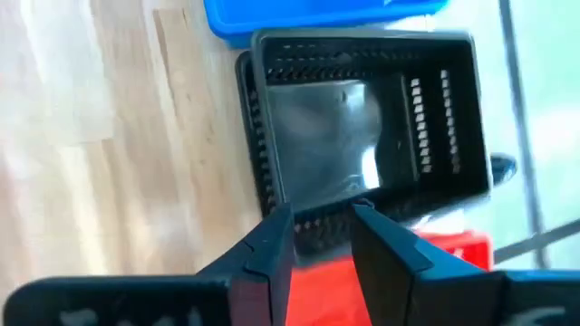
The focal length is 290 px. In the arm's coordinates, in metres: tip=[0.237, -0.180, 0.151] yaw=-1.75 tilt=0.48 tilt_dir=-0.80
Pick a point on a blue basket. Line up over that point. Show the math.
Blue basket: at (232, 28)
Spot straight below the gripper: (254, 188)
Error right in the image ≈ -0.030 m
Error up in the image ≈ 0.088 m
Image right, in the arm's axes = (cos(yaw), sin(yaw)) = (cos(-1.75), sin(-1.75)) = (-0.178, -0.984)
Image up, in the arm's axes = (-sin(yaw), cos(yaw)) = (0.984, -0.178)
Move = error right * image right + error up * image up = -0.030 * (-0.178, -0.984) + 0.088 * (0.984, -0.178) = (0.092, 0.014) m
New position = tip + move = (0.237, -0.180) + (0.092, 0.014) = (0.329, -0.166) m
Distance to move = sqrt(0.092^2 + 0.014^2) = 0.093 m
Lined up before moving (within 0.02 m)? 0.093 >= 0.02, so no
